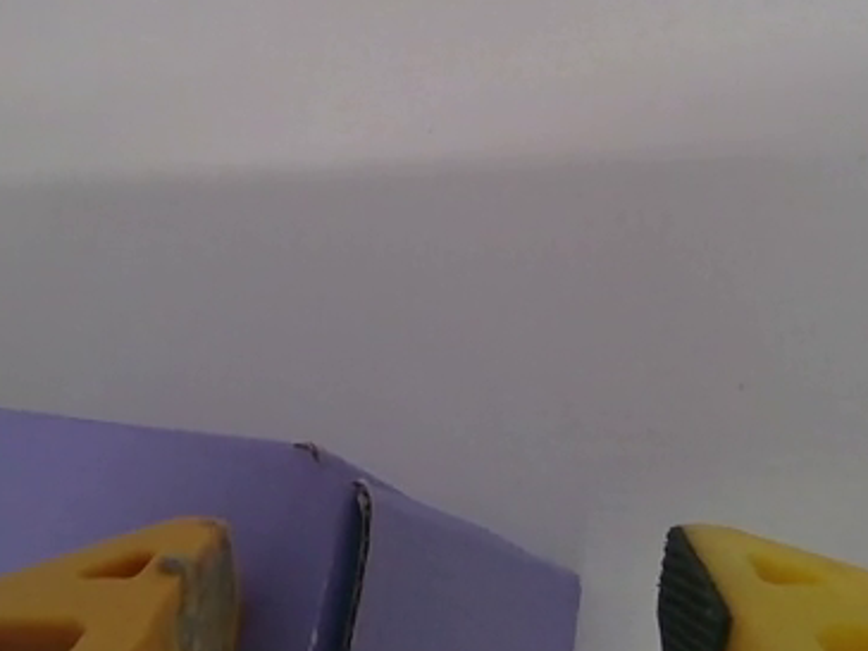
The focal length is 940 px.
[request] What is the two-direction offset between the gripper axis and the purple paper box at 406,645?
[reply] 0.006m left, 0.020m down
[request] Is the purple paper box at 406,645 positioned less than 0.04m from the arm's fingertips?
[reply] yep
